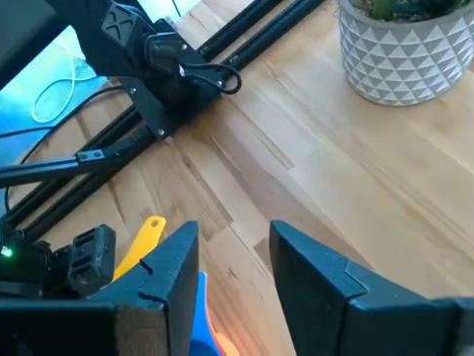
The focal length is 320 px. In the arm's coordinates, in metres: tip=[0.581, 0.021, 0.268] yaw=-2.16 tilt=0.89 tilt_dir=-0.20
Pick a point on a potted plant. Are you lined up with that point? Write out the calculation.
Potted plant: at (411, 40)
Spot straight below the gripper: (327, 297)
Offset right in the picture ≈ 0.110 m
Offset up in the picture ≈ 0.195 m
Picture right, in the arm's axes = (cos(yaw), sin(yaw)) = (cos(-2.16), sin(-2.16)) = (-0.556, -0.831)
Picture up, in the arm's axes = (-sin(yaw), cos(yaw)) = (0.831, -0.556)
Move = offset right × picture right + offset up × picture up = 0.110 × (-0.556, -0.831) + 0.195 × (0.831, -0.556) = (0.101, -0.200) m
Target = tip + move = (0.581, 0.021) + (0.101, -0.200) = (0.682, -0.179) m
Distance to move = √(0.101² + (-0.200)²) = 0.224 m
Lined up (within 0.02 m)? 0.224 ≥ 0.02, so no
